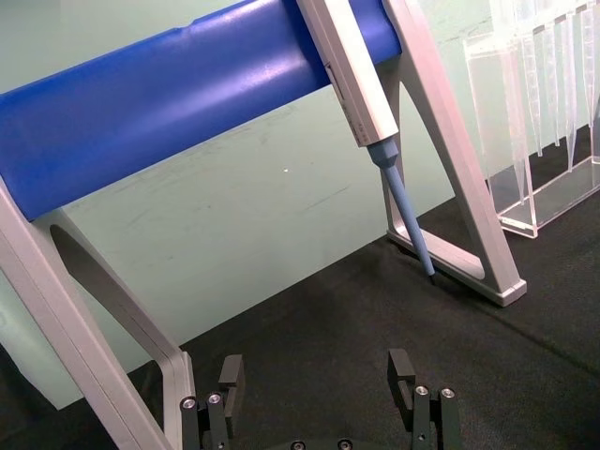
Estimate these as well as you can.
line length the surface at [234, 15] to the surface at [400, 398] (meters): 0.238
the surface at [227, 210] depth (from camera) (meters): 0.689
proximity winner the surface at [311, 148] vs the surface at [234, 15]: surface at [234, 15]
the surface at [400, 398] depth (from camera) (meters): 0.154
the surface at [441, 298] depth (from camera) (meters): 0.329
the surface at [577, 249] distance from lens (meters): 0.323
